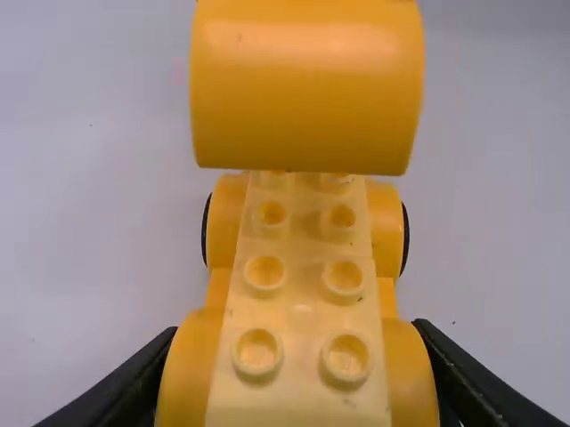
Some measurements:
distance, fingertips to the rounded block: 0.07 meters
